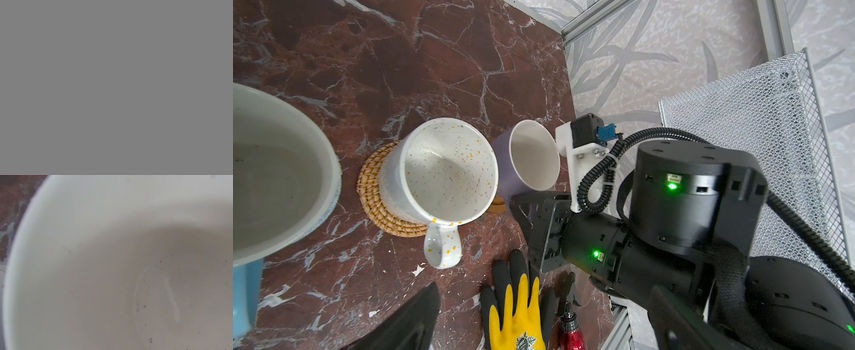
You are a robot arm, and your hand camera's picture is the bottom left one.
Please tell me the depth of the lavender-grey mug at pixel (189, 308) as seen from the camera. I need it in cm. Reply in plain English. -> 12.0 cm.
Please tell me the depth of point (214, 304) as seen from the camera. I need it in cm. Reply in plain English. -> 11.5 cm.
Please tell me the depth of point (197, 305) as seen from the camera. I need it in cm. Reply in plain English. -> 11.9 cm.
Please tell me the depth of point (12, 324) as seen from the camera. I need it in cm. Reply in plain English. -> 6.0 cm.
